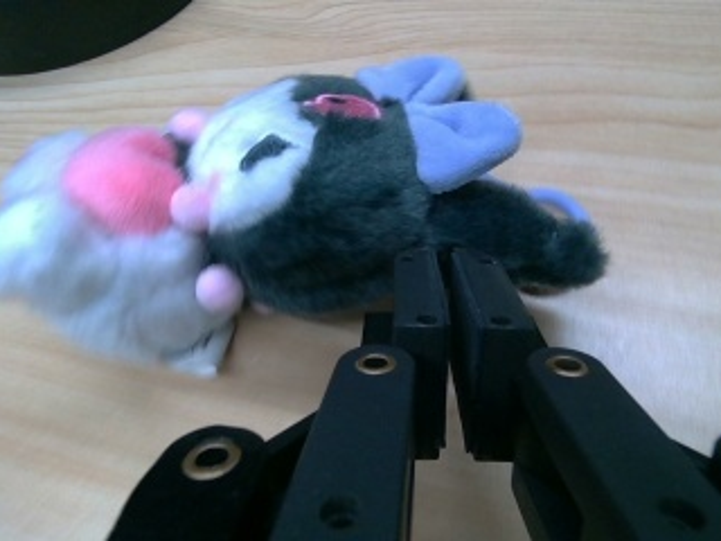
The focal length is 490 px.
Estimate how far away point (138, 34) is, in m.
0.218
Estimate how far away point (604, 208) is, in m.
0.147
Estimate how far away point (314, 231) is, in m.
0.102
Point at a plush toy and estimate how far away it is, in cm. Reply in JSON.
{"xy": [262, 208], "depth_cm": 10.2}
